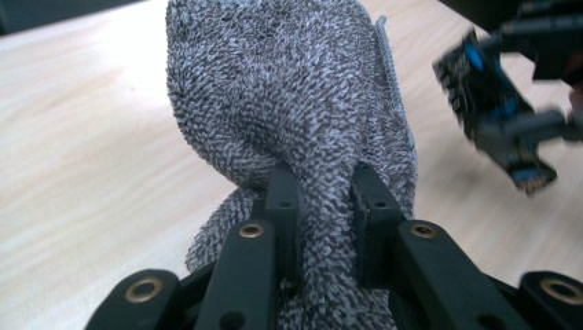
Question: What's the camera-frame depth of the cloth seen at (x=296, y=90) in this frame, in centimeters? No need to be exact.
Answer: The depth is 10 centimeters.

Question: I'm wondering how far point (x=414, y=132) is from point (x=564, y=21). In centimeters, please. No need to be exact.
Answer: roughly 15 centimeters

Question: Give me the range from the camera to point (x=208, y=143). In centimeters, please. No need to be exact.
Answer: I'd estimate 11 centimeters.

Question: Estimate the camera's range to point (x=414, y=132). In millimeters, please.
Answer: About 322 millimeters.

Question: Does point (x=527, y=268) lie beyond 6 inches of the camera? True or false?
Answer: True.

